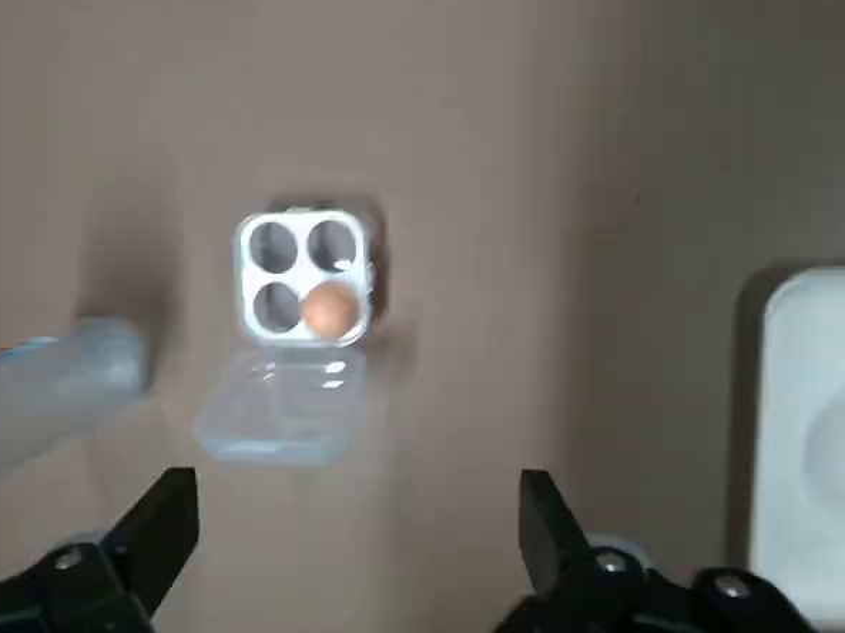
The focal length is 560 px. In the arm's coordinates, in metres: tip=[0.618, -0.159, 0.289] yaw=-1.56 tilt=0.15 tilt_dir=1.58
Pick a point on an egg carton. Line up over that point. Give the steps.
Egg carton: pixel (277, 248)
Spot straight below the gripper: (442, 316)
Error right in the image ≈ -0.128 m
Error up in the image ≈ 0.055 m
Image right, in the arm's axes = (cos(yaw), sin(yaw)) = (cos(-1.56), sin(-1.56)) = (0.011, -1.000)
Image up, in the arm's axes = (-sin(yaw), cos(yaw)) = (1.000, 0.011)
Move = error right × image right + error up × image up = -0.128 × (0.011, -1.000) + 0.055 × (1.000, 0.011) = (0.054, 0.129) m
Goal = tip + move = (0.618, -0.159) + (0.054, 0.129) = (0.672, -0.030) m
Distance to move = √(0.054² + 0.129²) = 0.140 m
Lined up to begin with (within 0.02 m)? 0.140 ≥ 0.02, so no
